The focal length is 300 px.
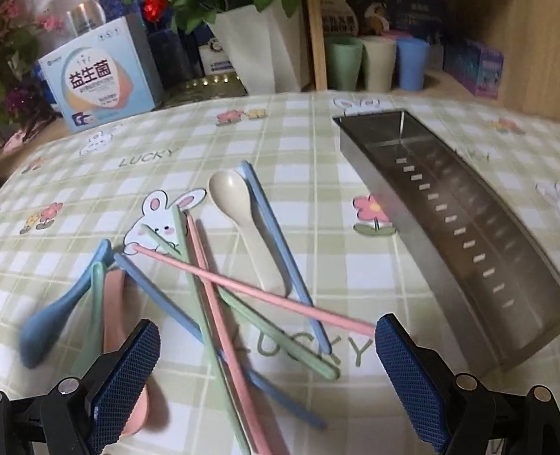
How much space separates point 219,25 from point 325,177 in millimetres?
328

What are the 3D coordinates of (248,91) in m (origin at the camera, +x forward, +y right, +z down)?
(0.522, -0.056, -0.256)

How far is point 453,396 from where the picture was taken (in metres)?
0.064

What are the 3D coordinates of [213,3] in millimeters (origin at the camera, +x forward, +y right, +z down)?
(348, -93, -336)

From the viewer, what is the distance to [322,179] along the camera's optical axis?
0.976 ft

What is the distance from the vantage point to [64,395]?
0.056m

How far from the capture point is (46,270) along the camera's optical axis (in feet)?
0.828

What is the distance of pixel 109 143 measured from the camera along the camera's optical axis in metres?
0.444

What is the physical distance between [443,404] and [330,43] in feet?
1.687

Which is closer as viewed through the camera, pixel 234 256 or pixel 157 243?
pixel 234 256

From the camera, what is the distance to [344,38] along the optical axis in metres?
0.461

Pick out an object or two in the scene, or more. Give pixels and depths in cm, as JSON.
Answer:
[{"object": "tray", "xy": [454, 232], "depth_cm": 23.3}]

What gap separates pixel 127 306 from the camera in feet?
0.702

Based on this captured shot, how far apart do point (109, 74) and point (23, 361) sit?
1.943ft

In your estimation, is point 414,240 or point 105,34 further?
point 105,34

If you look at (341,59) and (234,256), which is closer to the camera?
(234,256)

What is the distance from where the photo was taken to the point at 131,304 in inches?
8.47

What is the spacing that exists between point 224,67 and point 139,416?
761mm
